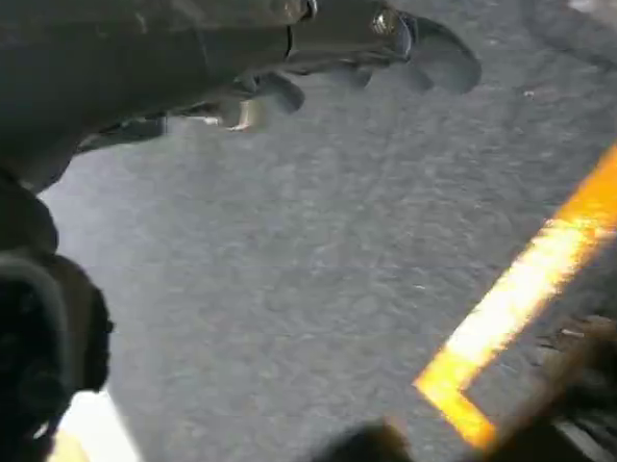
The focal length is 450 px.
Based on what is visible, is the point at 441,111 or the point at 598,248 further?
the point at 441,111

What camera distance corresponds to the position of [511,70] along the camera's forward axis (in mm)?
470

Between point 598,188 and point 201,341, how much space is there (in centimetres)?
79.8

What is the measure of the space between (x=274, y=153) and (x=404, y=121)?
24.8 cm

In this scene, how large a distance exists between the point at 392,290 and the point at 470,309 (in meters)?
0.118

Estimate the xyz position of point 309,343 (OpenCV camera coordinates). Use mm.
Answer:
(3, 187, 750)

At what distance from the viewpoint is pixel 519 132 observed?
47.4cm

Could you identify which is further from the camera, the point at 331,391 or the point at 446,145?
the point at 331,391

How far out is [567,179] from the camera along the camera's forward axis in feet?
1.461

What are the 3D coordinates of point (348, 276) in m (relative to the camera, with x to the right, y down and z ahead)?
(0.062, 0.068, 0.677)

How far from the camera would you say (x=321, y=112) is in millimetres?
669

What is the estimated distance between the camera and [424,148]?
1.841 ft

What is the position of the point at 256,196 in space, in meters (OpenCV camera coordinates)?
(-0.086, -0.060, 0.794)

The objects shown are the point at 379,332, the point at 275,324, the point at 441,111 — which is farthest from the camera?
the point at 275,324

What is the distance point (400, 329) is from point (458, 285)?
113mm

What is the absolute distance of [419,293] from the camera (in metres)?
0.595

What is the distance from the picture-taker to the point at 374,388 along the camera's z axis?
66.0cm

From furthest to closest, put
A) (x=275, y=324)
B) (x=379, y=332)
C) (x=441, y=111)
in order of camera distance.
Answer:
(x=275, y=324), (x=379, y=332), (x=441, y=111)

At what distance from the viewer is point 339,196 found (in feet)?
2.194

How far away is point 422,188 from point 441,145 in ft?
0.199

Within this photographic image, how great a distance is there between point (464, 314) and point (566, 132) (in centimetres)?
24.5

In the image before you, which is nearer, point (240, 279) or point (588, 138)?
point (588, 138)

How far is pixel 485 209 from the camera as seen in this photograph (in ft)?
1.690
